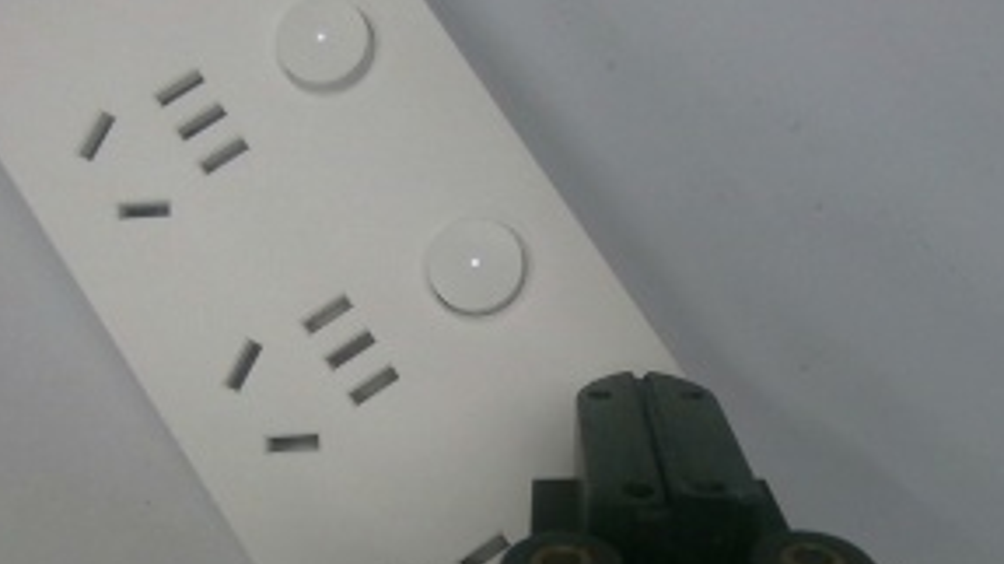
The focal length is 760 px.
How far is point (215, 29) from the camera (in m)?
0.11
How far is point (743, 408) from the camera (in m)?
0.14
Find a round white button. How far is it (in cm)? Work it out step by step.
Location: (477, 253)
Opposite edges: (428, 267), (522, 267)
Apparent span = 522 - 428 = 94 px
Actual span ~ 1.4 cm
Distance from the camera = focal length * actual span / apparent span = 760 * 1.4 / 94 = 11.3 cm
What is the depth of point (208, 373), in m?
0.11
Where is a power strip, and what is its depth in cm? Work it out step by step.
Location: (358, 296)
Opposite edges: (117, 340), (493, 103)
Apparent span = sqrt((493 - 117)**2 + (340 - 103)**2) = 444 px
Actual span ~ 6.5 cm
Distance from the camera = focal length * actual span / apparent span = 760 * 6.5 / 444 = 11.1 cm
